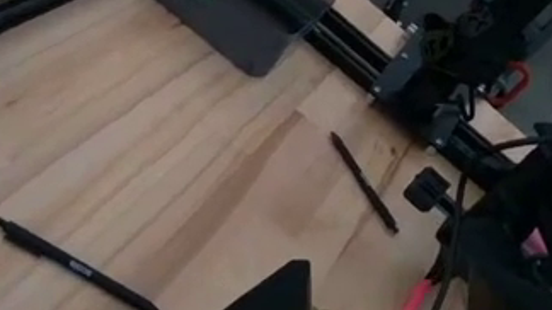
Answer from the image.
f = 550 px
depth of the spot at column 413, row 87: 28.3 in
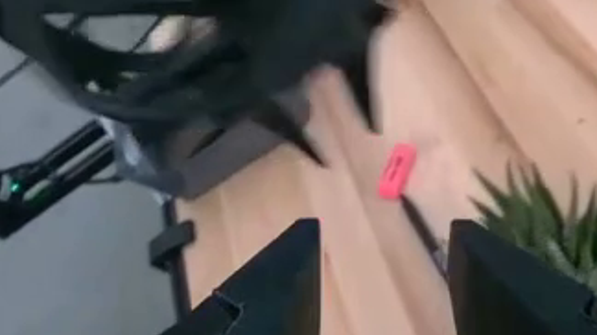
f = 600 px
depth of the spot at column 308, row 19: 9.3 in
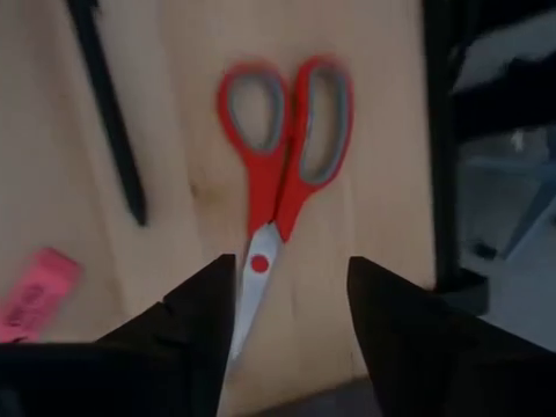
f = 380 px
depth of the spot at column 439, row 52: 9.5 in
